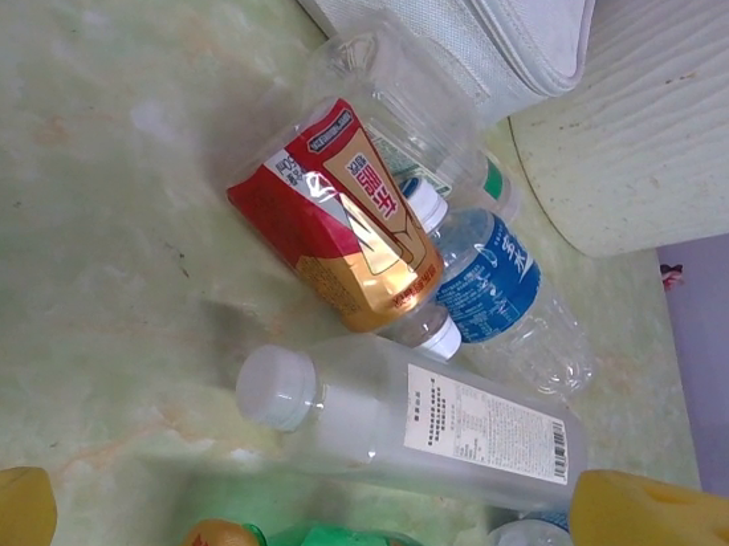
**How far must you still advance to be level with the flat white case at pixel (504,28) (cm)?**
23.3 cm

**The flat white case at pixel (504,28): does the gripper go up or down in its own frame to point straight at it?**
Up

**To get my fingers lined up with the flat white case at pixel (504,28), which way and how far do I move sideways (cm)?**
Right by 9.7 cm

